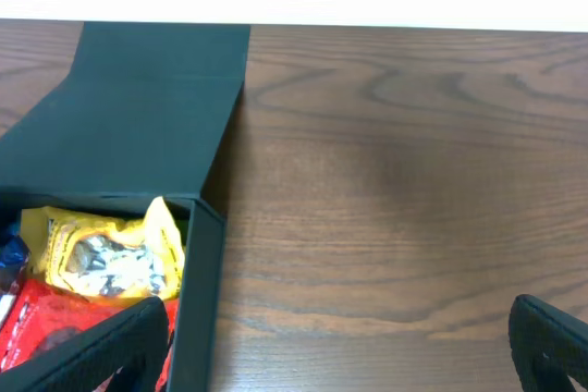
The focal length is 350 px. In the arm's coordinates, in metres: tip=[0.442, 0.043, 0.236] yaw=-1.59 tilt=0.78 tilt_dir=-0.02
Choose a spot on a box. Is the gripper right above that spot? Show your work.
Box: pixel (110, 147)
Where the gripper would land: (332, 322)
Offset right in the picture ≈ -0.199 m
Offset up in the picture ≈ 0.143 m
Picture right, in the arm's axes = (cos(yaw), sin(yaw)) = (cos(-1.59), sin(-1.59)) = (-0.019, -1.000)
Picture up, in the arm's axes = (-sin(yaw), cos(yaw)) = (1.000, -0.019)
Move = offset right * picture right + offset up * picture up = -0.199 * (-0.019, -1.000) + 0.143 * (1.000, -0.019) = (0.147, 0.196) m
Goal = tip + move = (0.442, 0.043) + (0.147, 0.196) = (0.589, 0.239) m
Length of the move = sqrt(0.147^2 + 0.196^2) = 0.245 m
Lined up (within 0.02 m)? 0.245 >= 0.02, so no
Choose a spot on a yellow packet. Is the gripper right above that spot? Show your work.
Yellow packet: pixel (105, 257)
Where the gripper would land: (332, 322)
Offset right in the picture ≈ -0.186 m
Offset up in the picture ≈ 0.047 m
Picture right, in the arm's axes = (cos(yaw), sin(yaw)) = (cos(-1.59), sin(-1.59)) = (-0.019, -1.000)
Picture up, in the arm's axes = (-sin(yaw), cos(yaw)) = (1.000, -0.019)
Move = offset right * picture right + offset up * picture up = -0.186 * (-0.019, -1.000) + 0.047 * (1.000, -0.019) = (0.051, 0.185) m
Goal = tip + move = (0.442, 0.043) + (0.051, 0.185) = (0.493, 0.228) m
Length of the move = sqrt(0.051^2 + 0.185^2) = 0.192 m
Lined up (within 0.02 m)? 0.192 >= 0.02, so no
